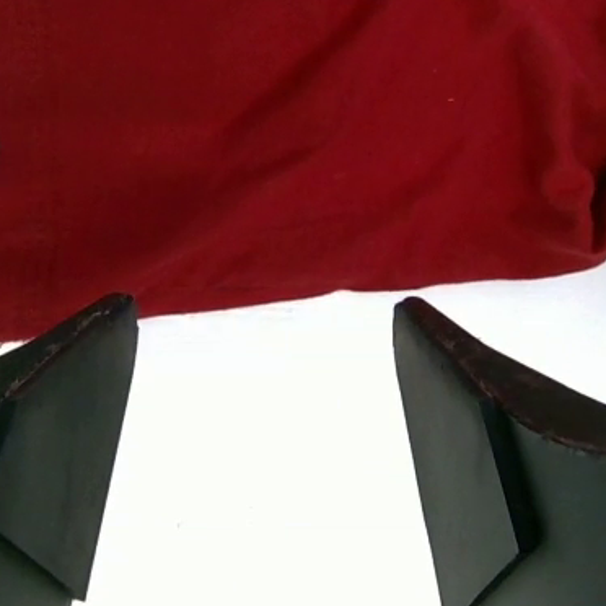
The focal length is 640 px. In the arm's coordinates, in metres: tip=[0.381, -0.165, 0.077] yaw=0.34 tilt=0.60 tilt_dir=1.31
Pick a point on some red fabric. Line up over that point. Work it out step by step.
Red fabric: pixel (214, 70)
Going straight down, the gripper lands at: (208, 227)
Offset right in the image ≈ 0.006 m
Offset up in the image ≈ 0.046 m
Image right, in the arm's axes = (cos(yaw), sin(yaw)) = (cos(0.34), sin(0.34)) = (0.943, 0.333)
Image up, in the arm's axes = (-sin(yaw), cos(yaw)) = (-0.333, 0.943)
Move = offset right × image right + offset up × image up = 0.006 × (0.943, 0.333) + 0.046 × (-0.333, 0.943) = (-0.010, 0.045) m
Goal = tip + move = (0.381, -0.165) + (-0.010, 0.045) = (0.371, -0.120) m
Length of the move = √((-0.010)² + 0.045²) = 0.046 m
Lined up to begin with (within 0.02 m)? 0.046 ≥ 0.02, so no
